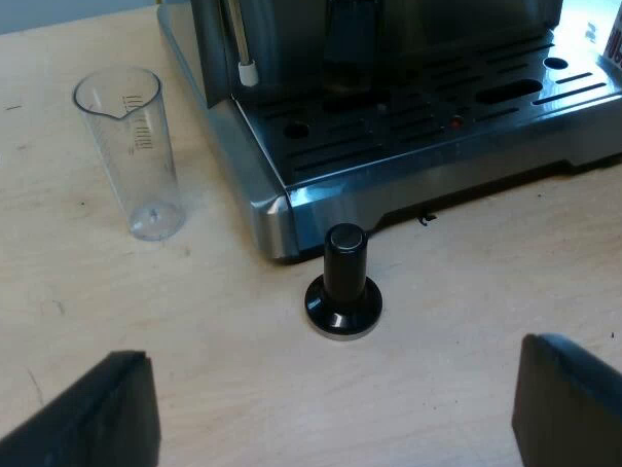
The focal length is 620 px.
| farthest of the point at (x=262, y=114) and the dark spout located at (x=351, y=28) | the point at (x=262, y=114) |
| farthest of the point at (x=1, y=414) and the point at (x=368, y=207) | the point at (x=368, y=207) |
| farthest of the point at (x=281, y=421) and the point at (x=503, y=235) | the point at (x=503, y=235) |
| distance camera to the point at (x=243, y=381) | 36.9 centimeters |
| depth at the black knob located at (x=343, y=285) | 36.8 centimeters |
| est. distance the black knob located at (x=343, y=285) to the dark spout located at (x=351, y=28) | 15.4 centimeters |
